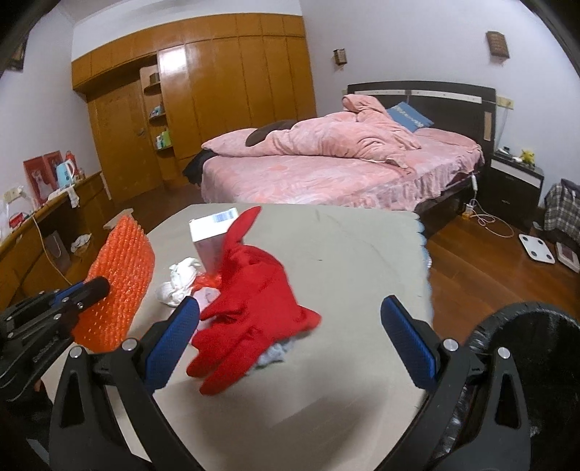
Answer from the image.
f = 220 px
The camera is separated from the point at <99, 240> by 1.32 metres.
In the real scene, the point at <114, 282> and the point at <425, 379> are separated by 0.23 metres, point to point.
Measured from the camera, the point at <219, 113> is 2.62 metres away.
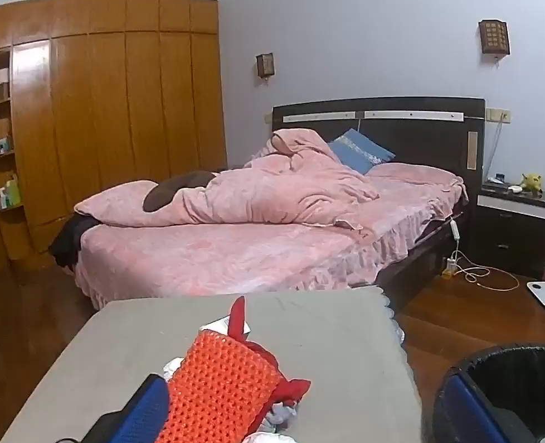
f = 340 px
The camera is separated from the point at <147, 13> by 2.93 metres.
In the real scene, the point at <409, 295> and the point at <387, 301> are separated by 0.98 metres, point to point.
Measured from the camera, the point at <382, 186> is 1.83 metres away.
